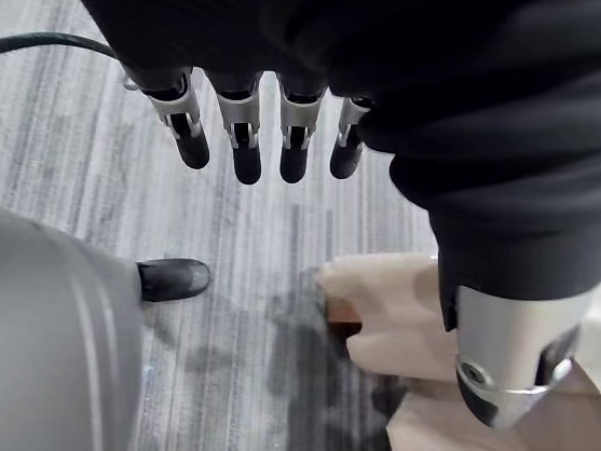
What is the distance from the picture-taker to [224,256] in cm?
59.1

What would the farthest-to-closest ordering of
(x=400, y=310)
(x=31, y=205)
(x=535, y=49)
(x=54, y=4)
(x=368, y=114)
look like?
(x=54, y=4) → (x=31, y=205) → (x=400, y=310) → (x=368, y=114) → (x=535, y=49)

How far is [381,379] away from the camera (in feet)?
1.956

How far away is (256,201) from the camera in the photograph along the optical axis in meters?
0.628

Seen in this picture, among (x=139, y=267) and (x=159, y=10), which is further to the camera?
(x=139, y=267)

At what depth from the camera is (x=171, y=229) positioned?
57.8 cm

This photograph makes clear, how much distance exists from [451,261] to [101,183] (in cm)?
62.3

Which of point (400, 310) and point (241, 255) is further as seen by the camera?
point (241, 255)

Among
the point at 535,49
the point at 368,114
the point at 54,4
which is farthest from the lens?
the point at 54,4

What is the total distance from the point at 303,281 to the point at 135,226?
0.309 meters

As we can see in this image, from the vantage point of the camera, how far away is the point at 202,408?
0.533 meters

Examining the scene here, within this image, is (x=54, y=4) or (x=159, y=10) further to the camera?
(x=54, y=4)

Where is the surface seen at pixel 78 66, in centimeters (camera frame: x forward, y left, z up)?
(59.7, 40.1, 28.8)

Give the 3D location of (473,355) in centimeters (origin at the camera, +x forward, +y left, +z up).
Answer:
(7.9, -4.2, -3.2)

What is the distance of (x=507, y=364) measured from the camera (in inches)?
2.88

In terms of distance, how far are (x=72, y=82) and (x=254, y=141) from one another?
610 millimetres

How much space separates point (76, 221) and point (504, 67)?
24.93 inches

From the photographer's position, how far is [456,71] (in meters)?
0.046

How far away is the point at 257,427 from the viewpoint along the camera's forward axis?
0.542m

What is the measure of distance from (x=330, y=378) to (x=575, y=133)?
607mm

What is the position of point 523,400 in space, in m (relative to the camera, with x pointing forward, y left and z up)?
(0.077, -0.053, -0.042)

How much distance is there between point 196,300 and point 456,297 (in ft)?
1.784

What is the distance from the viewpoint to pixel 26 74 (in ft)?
1.881
